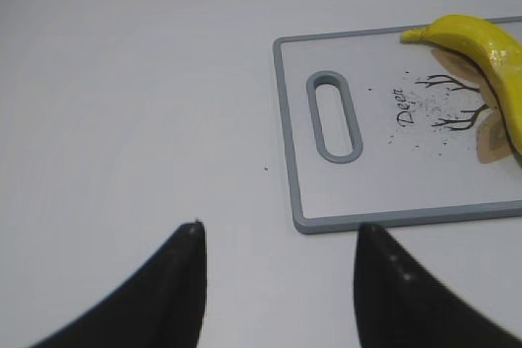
lateral correction for the handle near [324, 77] = right
the banana lateral offset from the fingertips (cm) = right 20
measured depth of the banana (cm) = 43
forward reach from fingertips to the handle (cm) = 36
